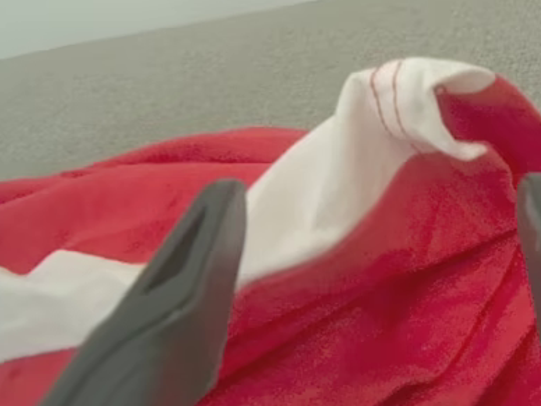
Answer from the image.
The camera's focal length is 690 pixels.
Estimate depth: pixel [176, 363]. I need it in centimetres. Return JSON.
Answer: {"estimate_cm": 8.6}
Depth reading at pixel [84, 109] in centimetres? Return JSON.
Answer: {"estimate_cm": 39.9}
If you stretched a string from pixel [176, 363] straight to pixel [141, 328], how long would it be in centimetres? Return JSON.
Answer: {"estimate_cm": 0.6}
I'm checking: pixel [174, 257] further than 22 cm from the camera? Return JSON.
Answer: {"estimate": false}
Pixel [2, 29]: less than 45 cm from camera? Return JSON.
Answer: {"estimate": false}
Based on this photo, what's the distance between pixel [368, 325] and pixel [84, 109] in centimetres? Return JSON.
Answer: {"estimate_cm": 28.7}
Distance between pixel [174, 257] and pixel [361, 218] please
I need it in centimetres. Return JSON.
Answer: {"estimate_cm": 4.9}
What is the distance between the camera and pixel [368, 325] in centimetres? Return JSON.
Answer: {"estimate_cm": 15.1}
